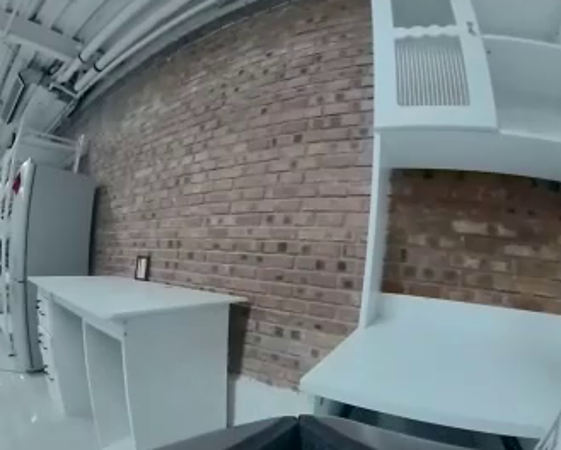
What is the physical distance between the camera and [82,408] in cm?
104.2

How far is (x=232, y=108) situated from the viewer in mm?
1394

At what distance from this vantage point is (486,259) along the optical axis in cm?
71.1

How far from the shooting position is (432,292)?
0.774m

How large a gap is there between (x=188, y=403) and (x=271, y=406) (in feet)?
1.287

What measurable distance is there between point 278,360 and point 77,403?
1.231 m

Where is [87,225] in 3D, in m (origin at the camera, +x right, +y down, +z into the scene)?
(-1.517, -0.071, 1.838)

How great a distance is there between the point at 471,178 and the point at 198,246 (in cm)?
124.5

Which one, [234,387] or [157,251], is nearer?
[234,387]

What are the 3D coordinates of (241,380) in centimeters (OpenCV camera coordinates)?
(-19.9, 72.3, 105.3)

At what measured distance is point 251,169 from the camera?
124.9cm

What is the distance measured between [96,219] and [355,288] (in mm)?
2143

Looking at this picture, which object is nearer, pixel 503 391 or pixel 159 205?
pixel 503 391

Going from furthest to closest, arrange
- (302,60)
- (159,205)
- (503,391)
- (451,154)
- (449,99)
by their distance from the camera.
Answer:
(159,205) > (302,60) > (451,154) > (449,99) > (503,391)

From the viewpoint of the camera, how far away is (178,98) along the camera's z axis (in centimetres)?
166.8

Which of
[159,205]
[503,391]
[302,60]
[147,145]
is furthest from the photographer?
[147,145]

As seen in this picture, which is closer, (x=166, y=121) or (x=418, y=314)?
(x=418, y=314)

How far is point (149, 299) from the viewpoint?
0.908 metres

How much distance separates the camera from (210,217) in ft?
4.336

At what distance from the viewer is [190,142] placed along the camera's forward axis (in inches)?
59.31

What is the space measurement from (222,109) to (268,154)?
45.7cm

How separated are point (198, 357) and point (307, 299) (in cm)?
48.7

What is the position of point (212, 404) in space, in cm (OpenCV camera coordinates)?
(-30.5, 73.3, 88.3)
